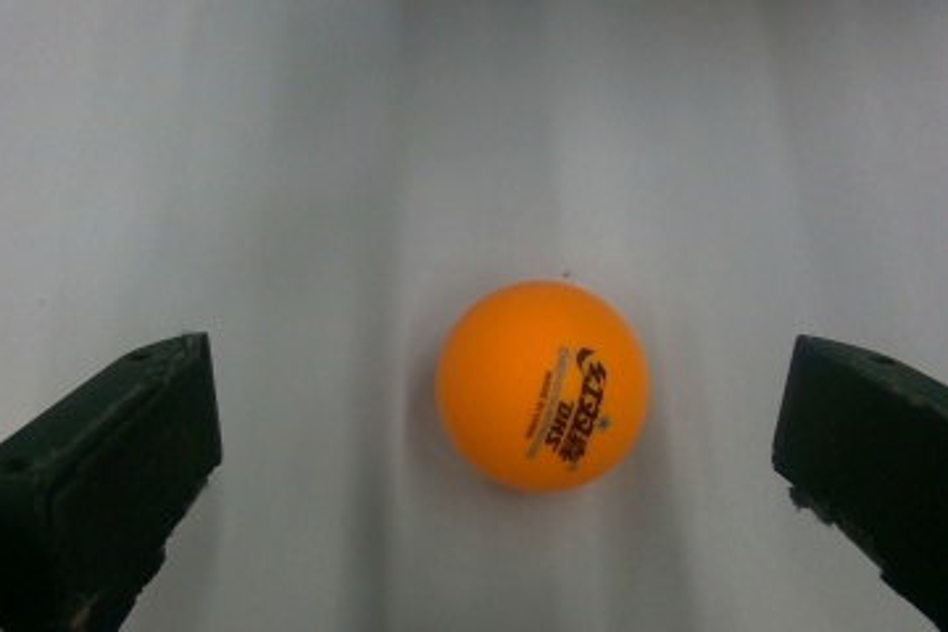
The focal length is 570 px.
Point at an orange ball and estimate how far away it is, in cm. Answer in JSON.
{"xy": [543, 388], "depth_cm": 9.3}
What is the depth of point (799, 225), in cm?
13.7
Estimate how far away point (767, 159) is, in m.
0.142
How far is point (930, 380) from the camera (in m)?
0.073
